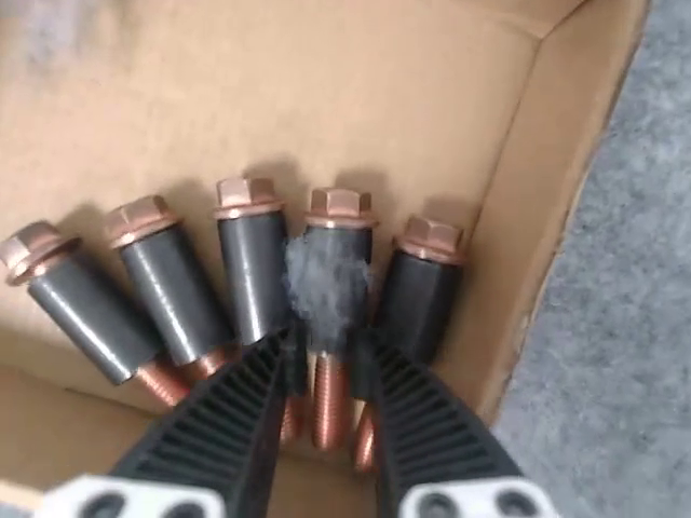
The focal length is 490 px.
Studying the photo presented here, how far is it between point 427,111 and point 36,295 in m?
0.113

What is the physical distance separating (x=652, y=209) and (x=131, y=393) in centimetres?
16.0

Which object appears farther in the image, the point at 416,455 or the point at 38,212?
the point at 38,212

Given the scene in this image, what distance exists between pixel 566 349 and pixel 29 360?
157mm

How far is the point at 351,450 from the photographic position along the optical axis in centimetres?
14.3

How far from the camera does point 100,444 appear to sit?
4.88 inches

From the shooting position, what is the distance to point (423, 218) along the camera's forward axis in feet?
0.410

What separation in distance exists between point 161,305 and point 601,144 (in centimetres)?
12.8

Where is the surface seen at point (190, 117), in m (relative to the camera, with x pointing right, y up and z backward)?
(-0.046, 0.040, -0.136)

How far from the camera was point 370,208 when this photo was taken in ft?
0.437

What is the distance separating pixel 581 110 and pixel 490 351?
0.055 m

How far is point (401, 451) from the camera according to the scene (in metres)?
0.089

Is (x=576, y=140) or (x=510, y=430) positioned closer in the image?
(x=576, y=140)

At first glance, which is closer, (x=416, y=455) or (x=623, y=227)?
(x=416, y=455)

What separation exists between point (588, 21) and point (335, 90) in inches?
2.52

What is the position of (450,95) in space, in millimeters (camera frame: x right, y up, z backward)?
(26, 46, -136)

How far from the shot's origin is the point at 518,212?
116mm

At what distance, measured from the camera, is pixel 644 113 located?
138mm

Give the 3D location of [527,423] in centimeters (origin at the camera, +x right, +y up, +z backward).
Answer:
(5.1, -4.9, -14.7)

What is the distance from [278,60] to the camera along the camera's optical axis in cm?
13.5

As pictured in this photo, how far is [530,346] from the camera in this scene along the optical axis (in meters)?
0.144
